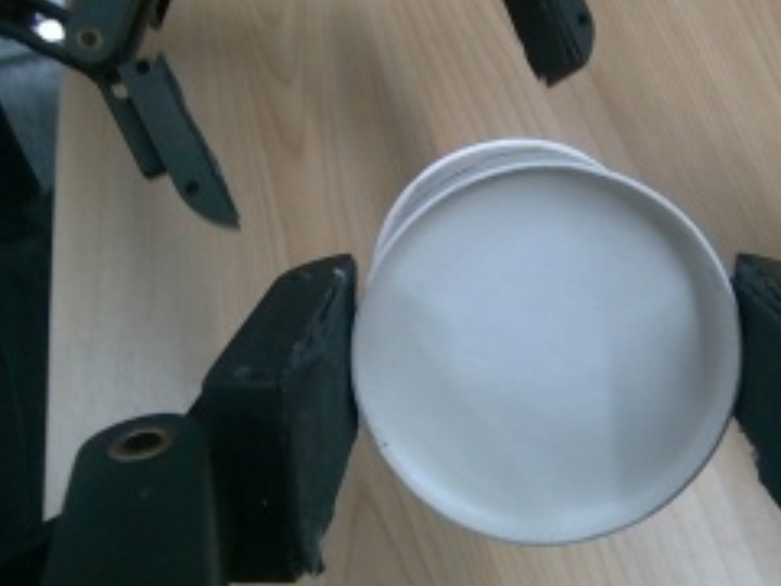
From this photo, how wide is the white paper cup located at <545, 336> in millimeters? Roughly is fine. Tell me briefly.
Best guess: 50mm.
